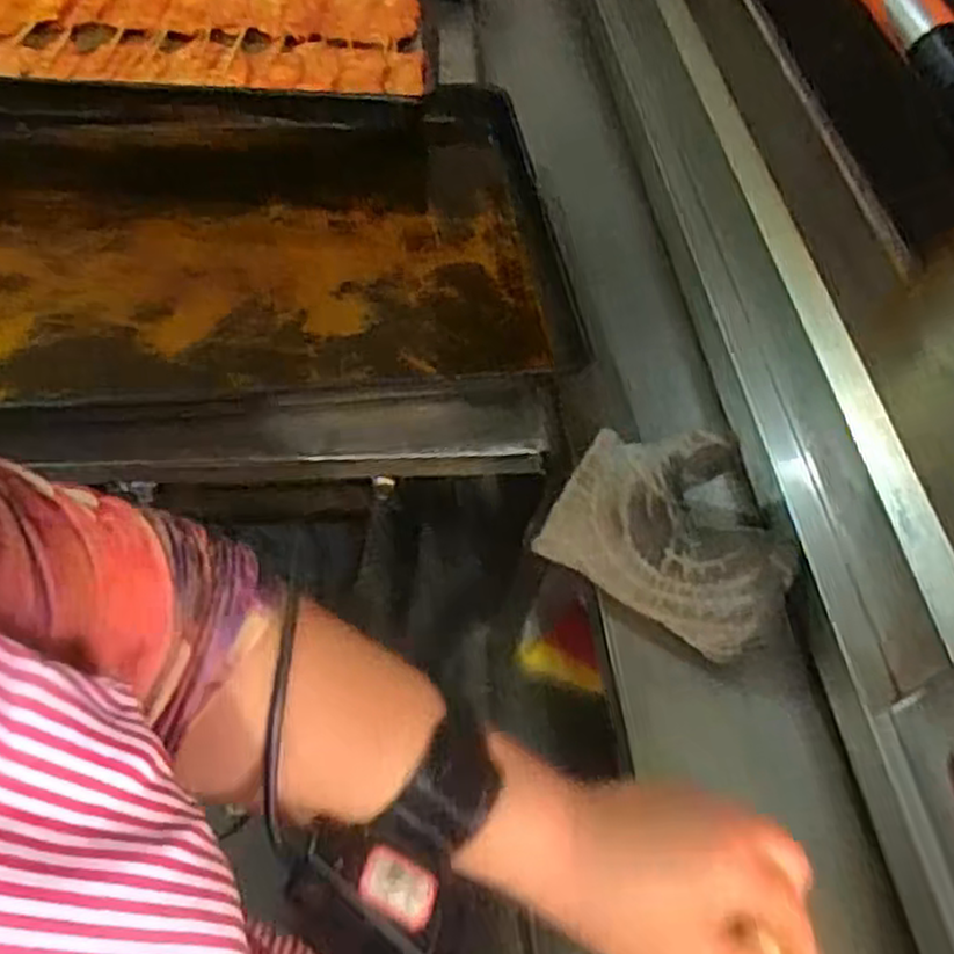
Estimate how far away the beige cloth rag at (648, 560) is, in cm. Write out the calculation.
Edge pixels: (571, 474), (783, 607)
True size: about 19.5 cm
Size in pixels = sqrt((783 - 571)^2 + (607 - 474)^2) = 250 px
Focal length: about 890 px
Depth = focal length * true size / size in pixels = 890 * 19.5 / 250 = 69.4 cm
